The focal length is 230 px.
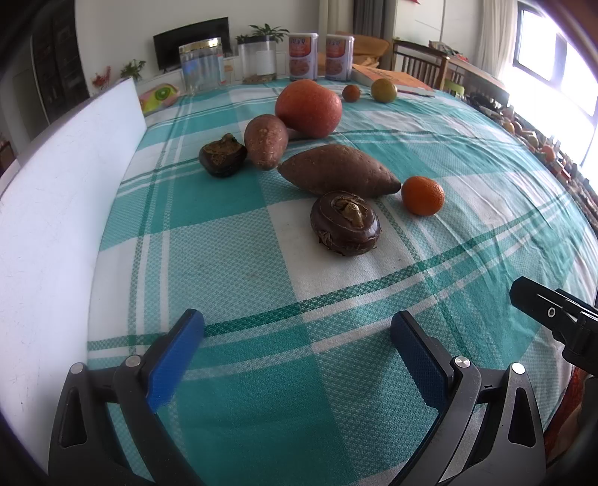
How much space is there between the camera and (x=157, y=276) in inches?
4.96

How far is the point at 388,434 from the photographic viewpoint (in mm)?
73

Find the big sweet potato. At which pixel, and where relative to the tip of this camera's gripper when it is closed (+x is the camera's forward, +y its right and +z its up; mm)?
[338, 176], offset (15, 28, 81)

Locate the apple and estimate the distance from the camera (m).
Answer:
[308, 108], 0.187 m

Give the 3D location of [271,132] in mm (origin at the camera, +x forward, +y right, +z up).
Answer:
(166, -19, 91)

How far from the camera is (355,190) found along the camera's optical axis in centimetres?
14.9

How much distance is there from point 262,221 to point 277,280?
0.149 feet

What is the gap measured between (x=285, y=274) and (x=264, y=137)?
0.107 meters

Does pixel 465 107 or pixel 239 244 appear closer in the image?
pixel 239 244

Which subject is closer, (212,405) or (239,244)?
(212,405)

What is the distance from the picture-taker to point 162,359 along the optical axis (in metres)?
0.067

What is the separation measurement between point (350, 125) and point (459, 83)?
311.6 centimetres

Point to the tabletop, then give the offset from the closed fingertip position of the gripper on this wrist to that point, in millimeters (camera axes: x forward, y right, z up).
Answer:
[262,374], offset (-35, -15, -24)

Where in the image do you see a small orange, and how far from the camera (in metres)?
(423, 195), 0.143 metres

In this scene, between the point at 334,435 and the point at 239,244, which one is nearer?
the point at 334,435

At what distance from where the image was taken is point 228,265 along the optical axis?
131mm

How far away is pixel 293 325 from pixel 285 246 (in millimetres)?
49

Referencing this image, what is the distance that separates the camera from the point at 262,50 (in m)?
0.345

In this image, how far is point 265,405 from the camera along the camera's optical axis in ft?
0.282

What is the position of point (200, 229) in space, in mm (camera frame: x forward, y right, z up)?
(149, -66, 12)

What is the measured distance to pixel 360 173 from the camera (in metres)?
0.144
